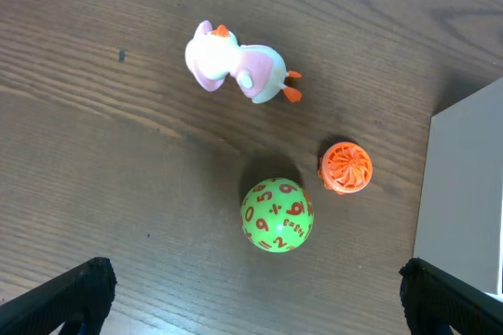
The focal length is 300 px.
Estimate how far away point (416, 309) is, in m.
0.08
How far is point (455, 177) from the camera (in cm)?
28.9
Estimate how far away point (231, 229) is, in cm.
30.2
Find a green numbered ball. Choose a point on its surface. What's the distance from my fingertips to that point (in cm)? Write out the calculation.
Where the fingertips would meet: pixel (249, 274), depth: about 9.5 cm
Green numbered ball: pixel (276, 210), depth: about 24.6 cm
Ahead = object depth - fingertip depth = 24.6 - 9.5 = 15.1 cm
Right of the fingertips: about 2.0 cm
Down from the fingertips: about 0.1 cm
Total distance = sqrt(ahead^2 + right^2 + down^2) = sqrt(15.1^2 + 2.0^2 + 0.1^2) = 15.2 cm
